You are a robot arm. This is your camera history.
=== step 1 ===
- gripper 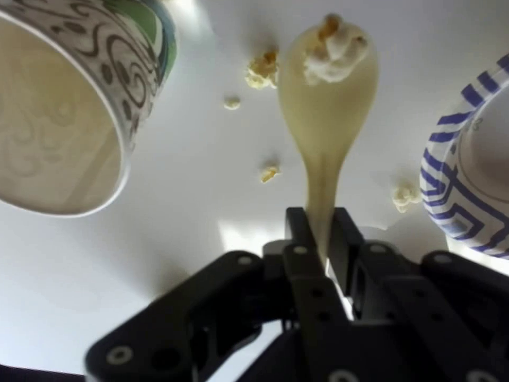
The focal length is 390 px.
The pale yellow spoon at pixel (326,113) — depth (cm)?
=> approximately 14.2 centimetres
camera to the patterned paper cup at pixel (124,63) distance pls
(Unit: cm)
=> approximately 14.5 centimetres
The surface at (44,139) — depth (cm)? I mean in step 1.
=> approximately 17.3 centimetres
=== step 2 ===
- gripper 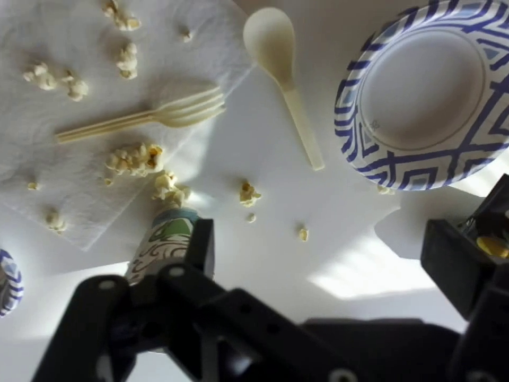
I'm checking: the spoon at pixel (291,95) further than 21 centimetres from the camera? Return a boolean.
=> true
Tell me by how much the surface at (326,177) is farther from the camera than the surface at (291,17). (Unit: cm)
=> approximately 7.7 centimetres
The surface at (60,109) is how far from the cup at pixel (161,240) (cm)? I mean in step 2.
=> approximately 14.6 centimetres
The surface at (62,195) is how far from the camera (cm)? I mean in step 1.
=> approximately 16.5 centimetres
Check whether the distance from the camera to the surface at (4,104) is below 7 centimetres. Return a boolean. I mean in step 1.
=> false
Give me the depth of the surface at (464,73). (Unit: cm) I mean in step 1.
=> approximately 21.2 centimetres
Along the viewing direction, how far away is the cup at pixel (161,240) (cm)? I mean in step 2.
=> approximately 31.8 centimetres
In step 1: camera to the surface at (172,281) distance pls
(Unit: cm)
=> approximately 36.9 centimetres
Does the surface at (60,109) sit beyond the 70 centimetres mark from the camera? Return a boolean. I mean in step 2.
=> false
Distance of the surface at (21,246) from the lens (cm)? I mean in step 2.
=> approximately 42.0 centimetres
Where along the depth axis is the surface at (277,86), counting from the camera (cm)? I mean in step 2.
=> approximately 33.1 centimetres
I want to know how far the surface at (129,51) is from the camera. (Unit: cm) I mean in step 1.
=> approximately 15.3 centimetres
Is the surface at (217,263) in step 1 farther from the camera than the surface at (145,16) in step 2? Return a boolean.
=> false
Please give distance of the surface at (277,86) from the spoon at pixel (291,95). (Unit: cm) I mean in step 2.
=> approximately 1.5 centimetres
